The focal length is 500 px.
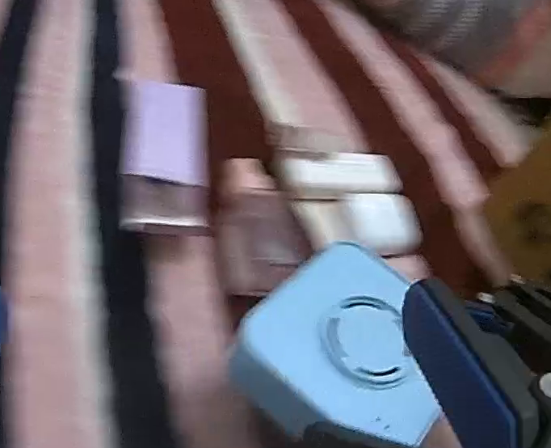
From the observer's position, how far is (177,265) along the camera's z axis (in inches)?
10.10

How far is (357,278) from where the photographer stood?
0.686 feet

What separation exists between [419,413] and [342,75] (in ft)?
1.212

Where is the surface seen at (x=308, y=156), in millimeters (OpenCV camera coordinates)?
(23, -46, 338)

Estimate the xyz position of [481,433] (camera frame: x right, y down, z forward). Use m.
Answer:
(0.039, 0.040, 0.082)

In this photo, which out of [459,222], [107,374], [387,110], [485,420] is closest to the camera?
[485,420]

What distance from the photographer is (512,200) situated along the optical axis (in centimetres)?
37.8

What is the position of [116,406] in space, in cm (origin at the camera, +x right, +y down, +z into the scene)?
(-6.6, 8.2, 19.9)

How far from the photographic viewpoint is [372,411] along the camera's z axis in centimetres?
16.9

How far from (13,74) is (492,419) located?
0.325 metres

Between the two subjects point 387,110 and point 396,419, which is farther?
point 387,110

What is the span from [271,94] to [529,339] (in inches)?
11.02

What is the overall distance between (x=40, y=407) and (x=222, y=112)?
242 mm

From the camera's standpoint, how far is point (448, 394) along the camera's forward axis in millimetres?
97

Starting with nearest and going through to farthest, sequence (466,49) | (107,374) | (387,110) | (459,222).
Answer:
(107,374) < (459,222) < (387,110) < (466,49)

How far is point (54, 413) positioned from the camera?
0.603 feet

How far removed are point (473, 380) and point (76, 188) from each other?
0.751 ft

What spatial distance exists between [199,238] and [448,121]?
1.129ft

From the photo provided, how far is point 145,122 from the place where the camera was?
0.269 m

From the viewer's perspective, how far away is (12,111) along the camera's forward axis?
0.268 m

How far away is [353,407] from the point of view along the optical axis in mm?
169

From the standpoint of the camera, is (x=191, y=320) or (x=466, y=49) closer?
(x=191, y=320)
